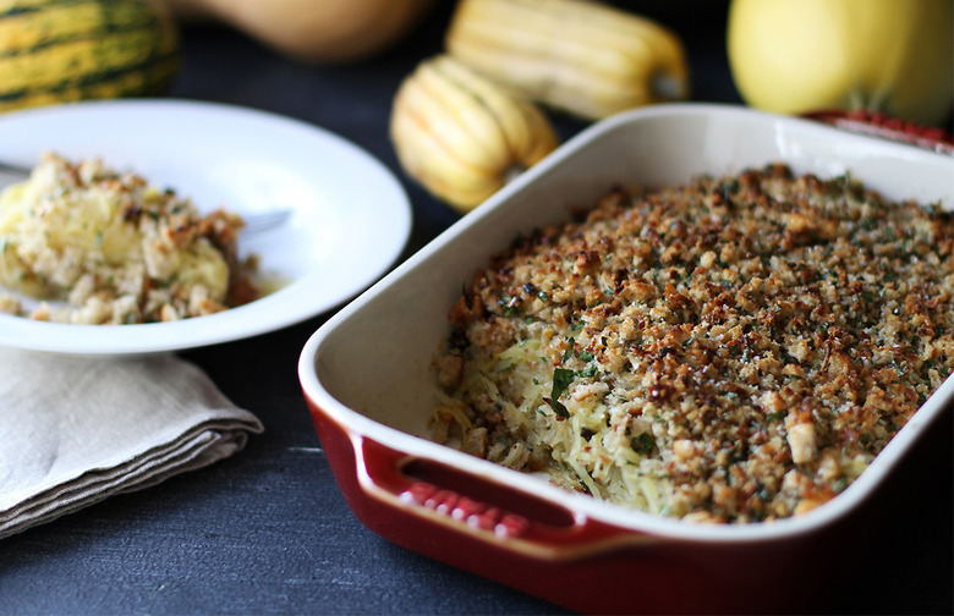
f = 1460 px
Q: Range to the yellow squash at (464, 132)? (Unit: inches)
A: It's about 36.4 in away.
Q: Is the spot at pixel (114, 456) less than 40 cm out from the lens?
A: Nope
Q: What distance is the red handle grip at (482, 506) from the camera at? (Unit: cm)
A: Roughly 60.1 cm from the viewpoint.
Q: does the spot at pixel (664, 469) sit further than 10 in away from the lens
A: Yep
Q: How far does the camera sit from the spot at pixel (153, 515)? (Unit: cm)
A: I'd estimate 72.3 cm.
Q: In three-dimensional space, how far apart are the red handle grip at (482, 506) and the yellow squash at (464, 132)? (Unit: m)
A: Roughly 0.378 m in a straight line.
